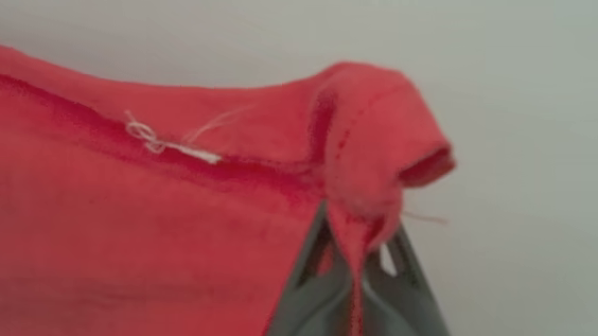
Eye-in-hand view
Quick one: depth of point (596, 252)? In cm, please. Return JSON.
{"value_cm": 21}
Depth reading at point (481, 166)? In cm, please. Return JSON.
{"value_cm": 20}
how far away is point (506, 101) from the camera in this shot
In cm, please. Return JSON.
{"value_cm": 18}
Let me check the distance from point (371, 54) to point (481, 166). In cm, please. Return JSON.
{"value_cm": 6}
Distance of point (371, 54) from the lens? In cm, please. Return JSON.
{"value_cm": 19}
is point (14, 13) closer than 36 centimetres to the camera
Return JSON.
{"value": true}
